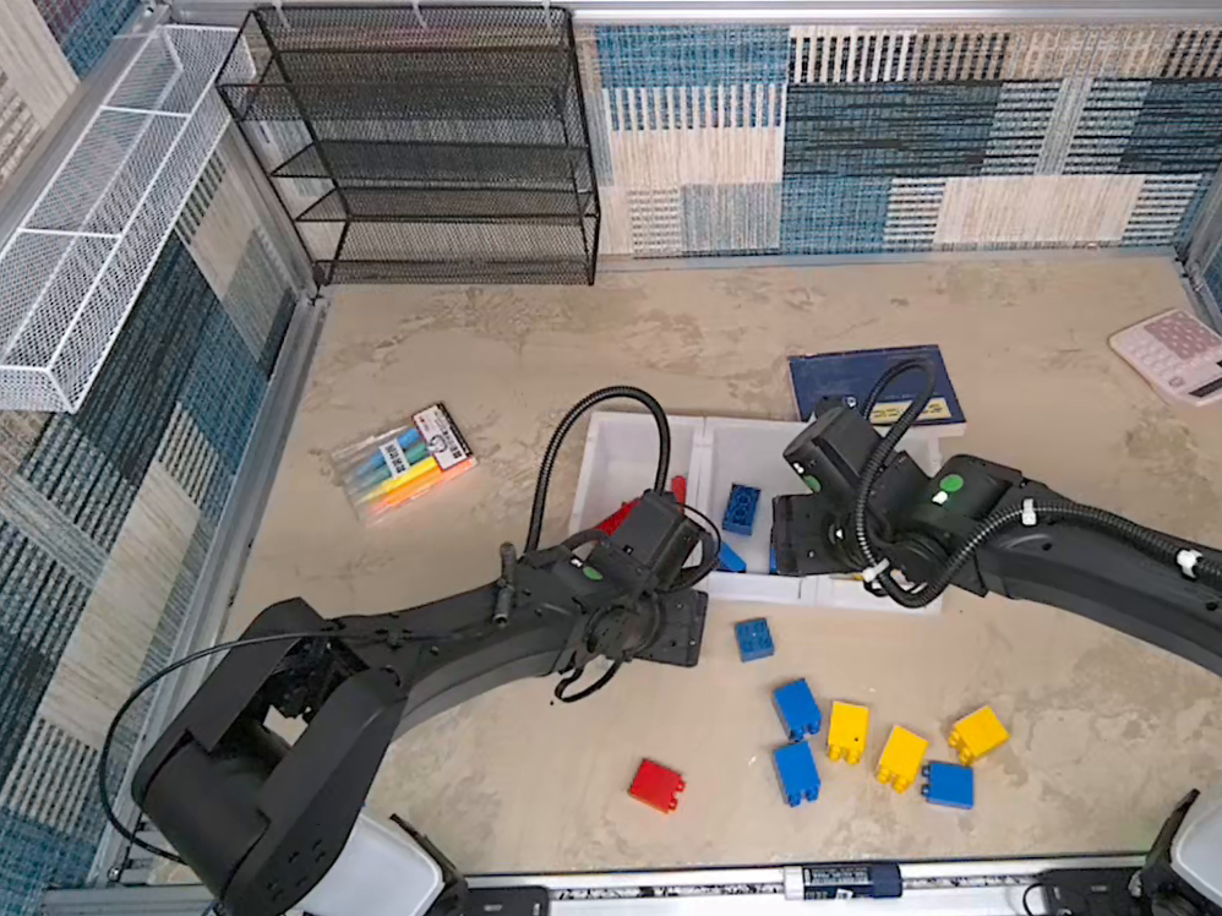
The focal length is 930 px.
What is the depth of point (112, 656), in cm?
86.1
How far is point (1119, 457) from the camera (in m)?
1.034
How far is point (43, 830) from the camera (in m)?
0.777
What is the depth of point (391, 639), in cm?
50.4
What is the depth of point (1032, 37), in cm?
102.8
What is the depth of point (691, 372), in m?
1.115
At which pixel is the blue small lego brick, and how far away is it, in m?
(754, 637), 0.893 m
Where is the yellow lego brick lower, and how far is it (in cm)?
(903, 756), 81.5 cm
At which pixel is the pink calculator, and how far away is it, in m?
(1200, 365), 1.088 m
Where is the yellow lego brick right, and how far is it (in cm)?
(980, 735), 82.3 cm
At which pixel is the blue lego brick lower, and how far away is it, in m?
(800, 780), 0.804 m
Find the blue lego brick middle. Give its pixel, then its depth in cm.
(795, 702), 84.9 cm
